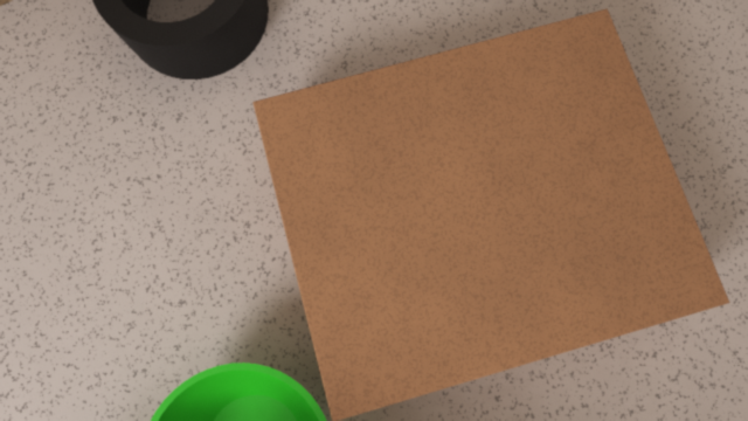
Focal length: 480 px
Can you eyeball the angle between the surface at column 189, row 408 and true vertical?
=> 28°
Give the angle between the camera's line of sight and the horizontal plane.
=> 79°
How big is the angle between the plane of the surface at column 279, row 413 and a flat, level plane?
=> 0°
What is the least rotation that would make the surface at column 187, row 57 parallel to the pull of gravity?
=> 0°
